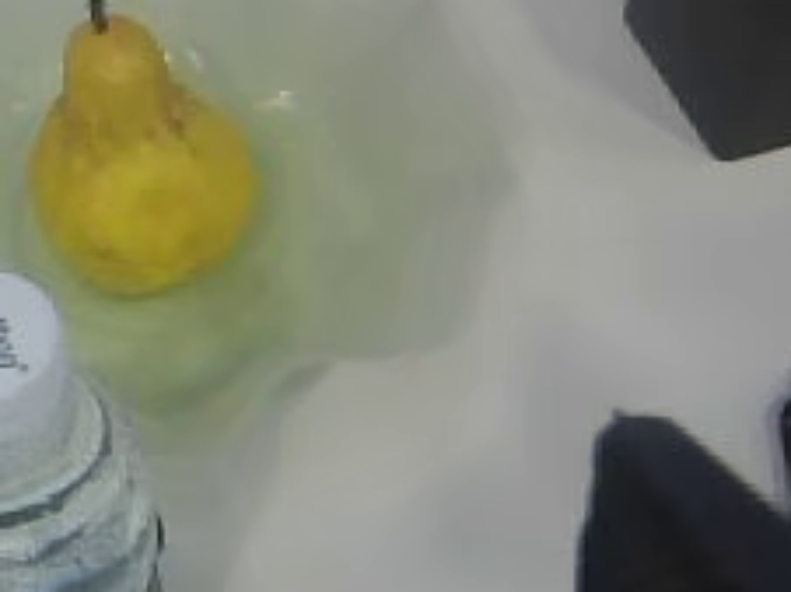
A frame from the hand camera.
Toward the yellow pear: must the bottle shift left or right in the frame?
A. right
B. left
A.
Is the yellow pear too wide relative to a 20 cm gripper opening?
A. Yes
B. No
B.
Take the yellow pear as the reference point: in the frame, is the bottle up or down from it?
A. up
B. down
B.
